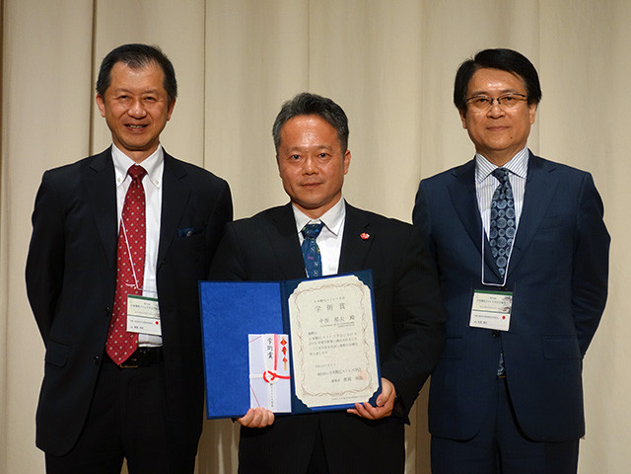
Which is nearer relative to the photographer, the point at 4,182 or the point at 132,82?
the point at 132,82

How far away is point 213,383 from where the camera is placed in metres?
1.73

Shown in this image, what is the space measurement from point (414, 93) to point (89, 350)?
187 centimetres

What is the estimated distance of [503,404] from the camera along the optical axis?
2010 millimetres

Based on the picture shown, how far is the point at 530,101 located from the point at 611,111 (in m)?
1.21

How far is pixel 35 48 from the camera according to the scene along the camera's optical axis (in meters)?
3.08

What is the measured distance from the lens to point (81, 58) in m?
3.07

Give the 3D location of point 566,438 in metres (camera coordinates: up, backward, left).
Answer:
(-0.59, -2.01, -0.73)

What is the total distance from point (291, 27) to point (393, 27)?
0.47 metres

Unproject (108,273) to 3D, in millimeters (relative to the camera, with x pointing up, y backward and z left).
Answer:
(-103, -1978, 591)

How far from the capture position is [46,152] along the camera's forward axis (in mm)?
3074

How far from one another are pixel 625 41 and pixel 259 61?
65.5 inches

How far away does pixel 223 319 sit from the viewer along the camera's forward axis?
1.75m

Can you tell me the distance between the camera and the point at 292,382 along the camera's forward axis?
69.1 inches

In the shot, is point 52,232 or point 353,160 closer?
point 52,232

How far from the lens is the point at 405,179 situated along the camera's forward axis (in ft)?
10.3

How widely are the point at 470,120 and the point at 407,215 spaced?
3.45 ft

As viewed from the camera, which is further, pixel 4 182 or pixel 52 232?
pixel 4 182

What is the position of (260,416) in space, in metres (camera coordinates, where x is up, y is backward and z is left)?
(-0.45, -1.72, 0.14)

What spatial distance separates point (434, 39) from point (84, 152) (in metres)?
1.66

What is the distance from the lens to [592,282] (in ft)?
6.92
